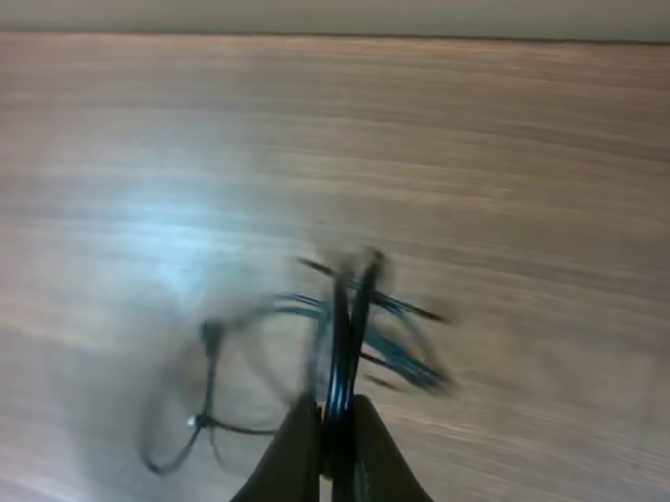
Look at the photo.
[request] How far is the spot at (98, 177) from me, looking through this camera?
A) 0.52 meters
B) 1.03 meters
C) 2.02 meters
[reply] A) 0.52 meters
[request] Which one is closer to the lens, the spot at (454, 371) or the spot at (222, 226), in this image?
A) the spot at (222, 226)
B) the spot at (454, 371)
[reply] B) the spot at (454, 371)
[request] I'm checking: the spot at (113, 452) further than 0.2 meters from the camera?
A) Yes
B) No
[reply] A) Yes
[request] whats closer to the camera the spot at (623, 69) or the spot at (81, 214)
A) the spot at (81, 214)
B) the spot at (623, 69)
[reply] B) the spot at (623, 69)
